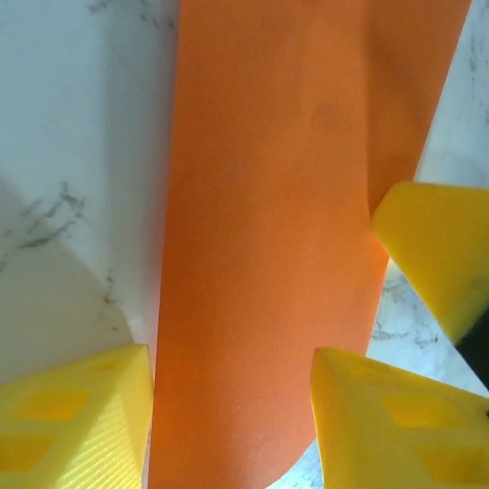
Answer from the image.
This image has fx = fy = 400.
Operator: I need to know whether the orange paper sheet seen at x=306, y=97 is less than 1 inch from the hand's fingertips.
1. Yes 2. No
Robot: 2
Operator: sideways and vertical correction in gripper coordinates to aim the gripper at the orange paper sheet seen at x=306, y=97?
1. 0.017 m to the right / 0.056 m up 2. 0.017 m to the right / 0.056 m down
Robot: 1
